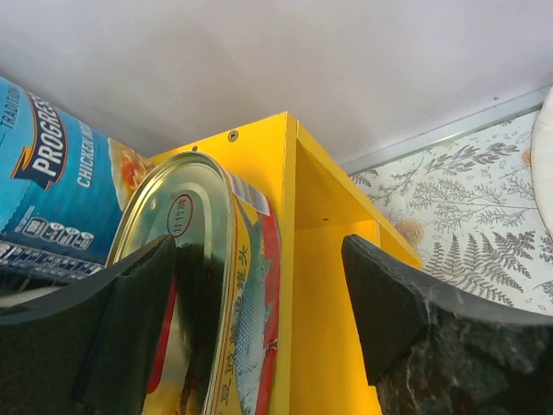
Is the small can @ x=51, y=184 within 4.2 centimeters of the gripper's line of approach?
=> no
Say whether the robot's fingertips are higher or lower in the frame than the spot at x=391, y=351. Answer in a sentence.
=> The robot's fingertips are higher in the frame.
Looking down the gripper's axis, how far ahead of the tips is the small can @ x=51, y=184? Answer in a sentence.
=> Looking down the gripper's axis, the fingertips are behind the small can @ x=51, y=184 by 17 millimeters.
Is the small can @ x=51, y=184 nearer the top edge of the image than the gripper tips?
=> Yes.
